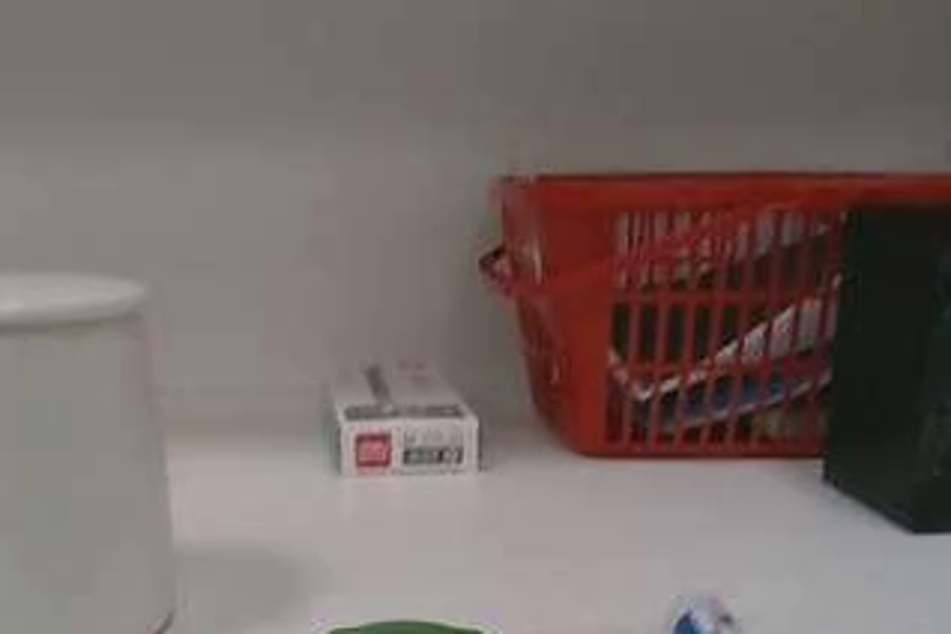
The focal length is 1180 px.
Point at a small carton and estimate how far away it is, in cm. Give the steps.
Pixel: (402, 420)
Endpoints: (333, 418), (476, 418)
Apparent size = 476 - 333 = 143 px
True size ≈ 5.9 cm
Depth = focal length * true size / apparent size = 1180 * 5.9 / 143 = 48.7 cm
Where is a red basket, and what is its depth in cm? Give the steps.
Pixel: (674, 294)
Endpoints: (729, 174), (729, 456)
Apparent size = 456 - 174 = 282 px
True size ≈ 11.9 cm
Depth = focal length * true size / apparent size = 1180 * 11.9 / 282 = 49.8 cm
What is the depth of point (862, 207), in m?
0.428
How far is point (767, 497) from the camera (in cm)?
44.7
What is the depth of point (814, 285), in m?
0.471
